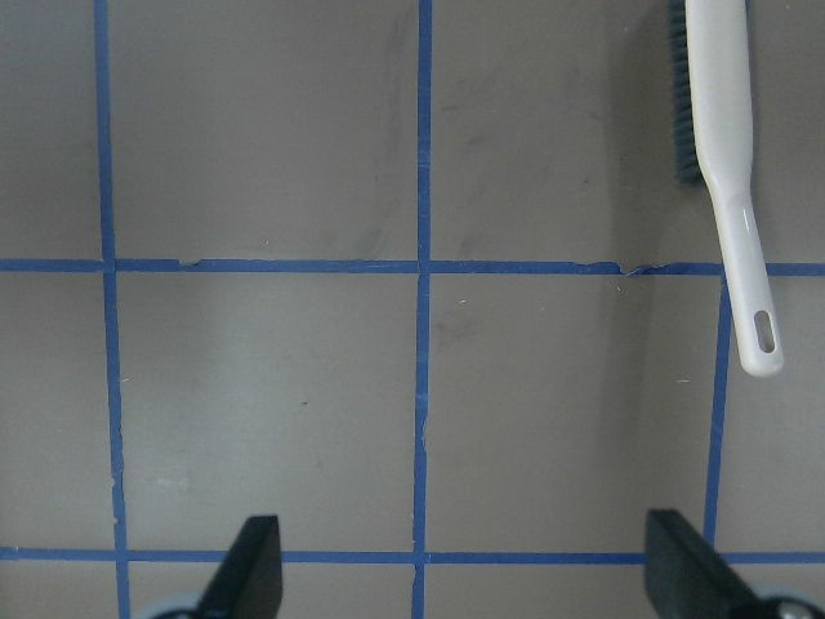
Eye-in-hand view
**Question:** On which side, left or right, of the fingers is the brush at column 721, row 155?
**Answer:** right

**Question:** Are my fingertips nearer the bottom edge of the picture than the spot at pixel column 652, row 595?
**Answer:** no

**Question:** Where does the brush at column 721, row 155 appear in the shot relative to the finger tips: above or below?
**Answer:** above

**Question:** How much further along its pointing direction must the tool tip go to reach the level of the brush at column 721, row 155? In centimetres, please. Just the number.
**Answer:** 25.7

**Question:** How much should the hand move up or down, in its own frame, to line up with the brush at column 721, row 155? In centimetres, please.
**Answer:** up: 14.0

